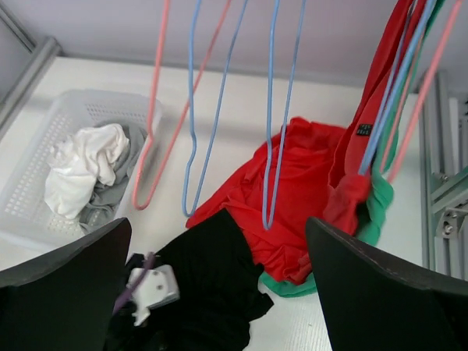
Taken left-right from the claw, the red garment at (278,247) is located 10 cm right.
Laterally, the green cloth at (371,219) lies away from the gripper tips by 11 cm right.
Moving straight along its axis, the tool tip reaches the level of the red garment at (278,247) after 16 cm.
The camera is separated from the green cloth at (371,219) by 22 cm.
